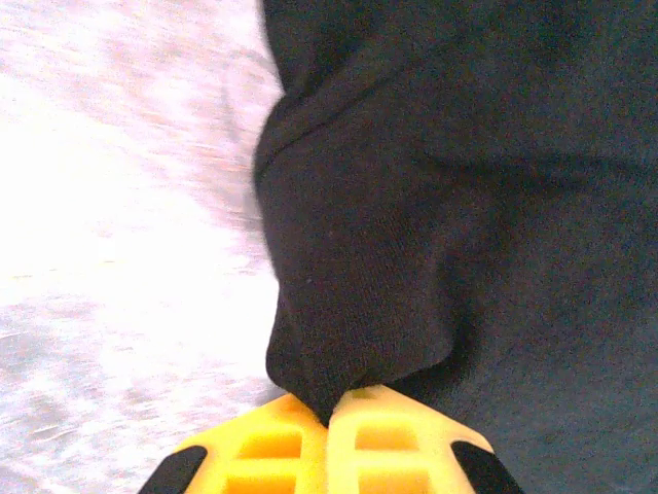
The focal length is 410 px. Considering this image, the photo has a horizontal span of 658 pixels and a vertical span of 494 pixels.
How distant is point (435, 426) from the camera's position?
6.9cm

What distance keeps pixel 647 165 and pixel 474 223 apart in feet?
0.208

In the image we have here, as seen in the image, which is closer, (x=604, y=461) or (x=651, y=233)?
(x=651, y=233)

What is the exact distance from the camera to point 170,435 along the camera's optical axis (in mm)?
158

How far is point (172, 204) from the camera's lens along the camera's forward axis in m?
0.131

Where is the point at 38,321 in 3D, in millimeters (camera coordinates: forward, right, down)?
(143, -102, 26)

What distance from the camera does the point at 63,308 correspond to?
0.142m

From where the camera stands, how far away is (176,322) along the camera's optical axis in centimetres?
14.3

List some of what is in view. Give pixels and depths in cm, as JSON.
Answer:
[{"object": "cloth", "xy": [412, 206], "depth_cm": 13.3}]

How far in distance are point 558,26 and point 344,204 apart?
86 mm

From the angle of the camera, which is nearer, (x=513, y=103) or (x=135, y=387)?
(x=513, y=103)

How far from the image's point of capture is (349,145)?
13.1 cm

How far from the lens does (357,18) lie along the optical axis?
0.118 meters

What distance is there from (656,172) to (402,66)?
97 mm

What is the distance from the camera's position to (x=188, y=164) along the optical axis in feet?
0.417

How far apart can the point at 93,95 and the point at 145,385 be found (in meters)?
0.102

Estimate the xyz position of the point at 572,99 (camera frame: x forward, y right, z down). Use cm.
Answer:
(13.0, 8.1, -4.8)

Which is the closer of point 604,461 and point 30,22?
point 30,22
